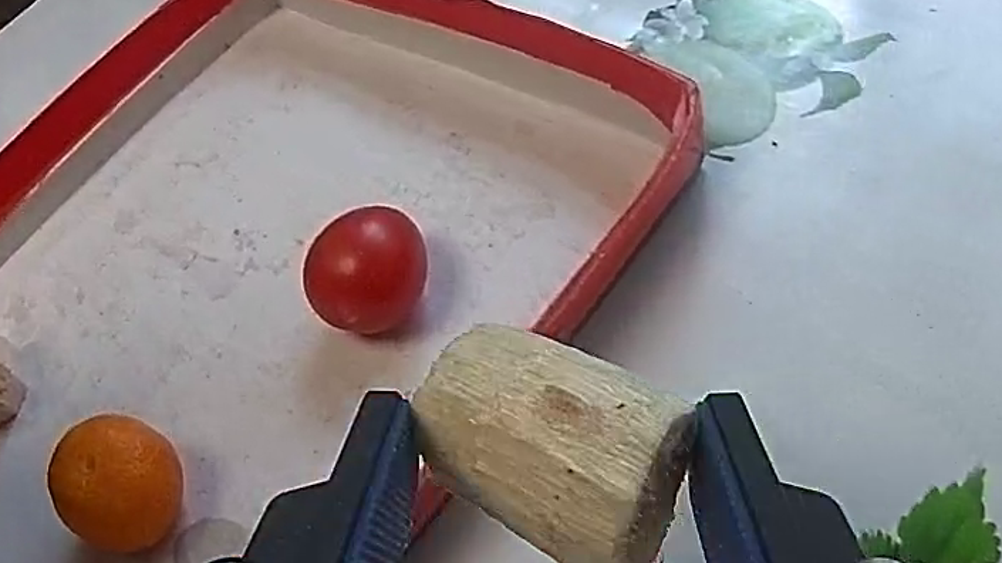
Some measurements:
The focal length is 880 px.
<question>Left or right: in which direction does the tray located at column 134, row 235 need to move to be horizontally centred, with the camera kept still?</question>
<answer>Right.</answer>
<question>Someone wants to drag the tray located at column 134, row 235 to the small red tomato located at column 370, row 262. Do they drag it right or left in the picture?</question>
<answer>Right.</answer>
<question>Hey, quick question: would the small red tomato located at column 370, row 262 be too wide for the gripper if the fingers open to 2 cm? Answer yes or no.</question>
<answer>Yes.</answer>
